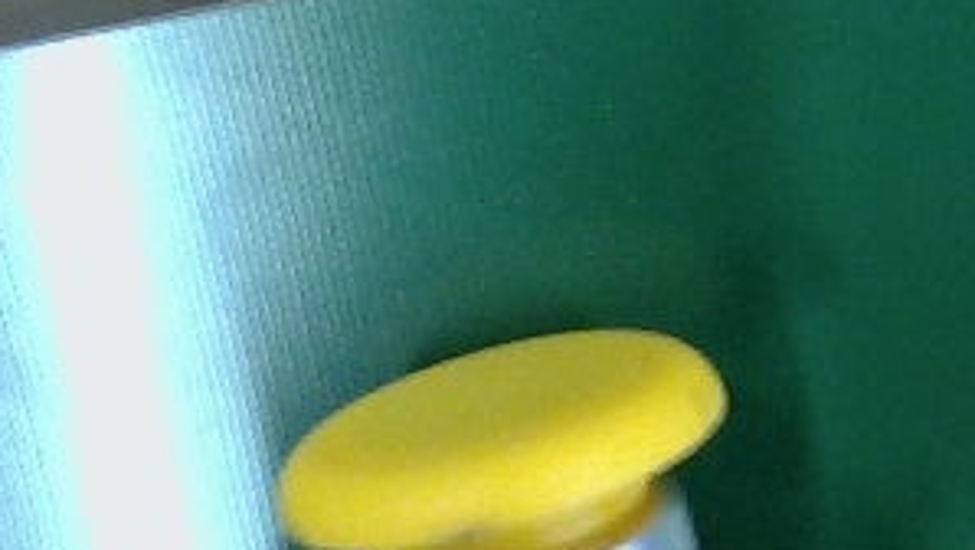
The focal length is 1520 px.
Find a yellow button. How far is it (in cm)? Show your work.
Position in the image: (518, 453)
Edges: (289, 526), (725, 395)
Apparent size = sqrt((725 - 289)**2 + (526 - 395)**2) = 455 px
True size ~ 4.2 cm
Depth = focal length * true size / apparent size = 1520 * 4.2 / 455 = 14.0 cm
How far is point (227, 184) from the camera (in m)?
0.152
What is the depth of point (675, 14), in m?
0.142
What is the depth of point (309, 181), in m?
0.151
